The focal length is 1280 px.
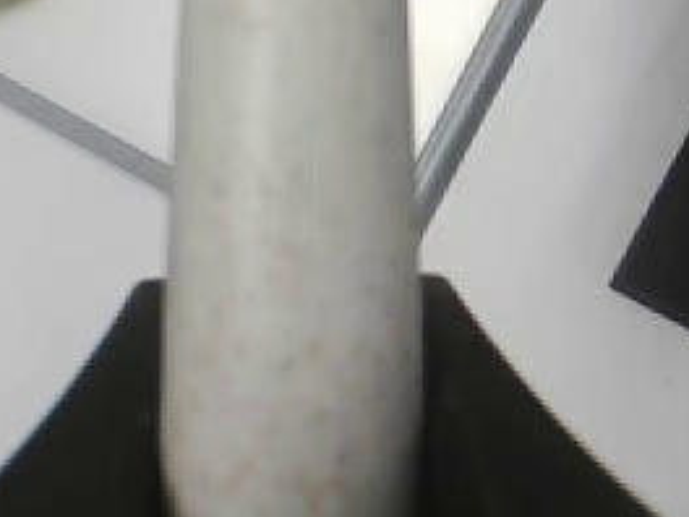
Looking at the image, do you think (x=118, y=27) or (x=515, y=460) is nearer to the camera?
(x=515, y=460)

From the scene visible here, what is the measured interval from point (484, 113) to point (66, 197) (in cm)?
13.9

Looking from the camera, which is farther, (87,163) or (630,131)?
(87,163)

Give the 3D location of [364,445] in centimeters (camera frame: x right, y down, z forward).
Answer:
(0.1, 1.4, 9.7)

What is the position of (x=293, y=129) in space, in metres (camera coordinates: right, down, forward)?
(-0.004, -0.010, 0.096)

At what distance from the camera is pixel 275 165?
96 mm

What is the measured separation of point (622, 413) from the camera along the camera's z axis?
1.225 ft

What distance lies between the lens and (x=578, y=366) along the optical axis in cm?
37.6

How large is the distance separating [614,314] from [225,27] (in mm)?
291

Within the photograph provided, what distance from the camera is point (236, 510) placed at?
0.310 feet

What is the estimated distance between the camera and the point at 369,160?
3.89 inches

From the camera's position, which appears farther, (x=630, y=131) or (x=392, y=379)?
(x=630, y=131)

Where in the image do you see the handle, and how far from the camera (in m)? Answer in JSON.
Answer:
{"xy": [290, 61], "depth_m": 0.097}

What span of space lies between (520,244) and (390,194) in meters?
0.285

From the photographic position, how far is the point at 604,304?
37.5 centimetres

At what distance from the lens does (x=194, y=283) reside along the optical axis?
0.322ft

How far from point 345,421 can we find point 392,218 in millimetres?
16

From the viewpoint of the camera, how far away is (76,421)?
0.312 feet
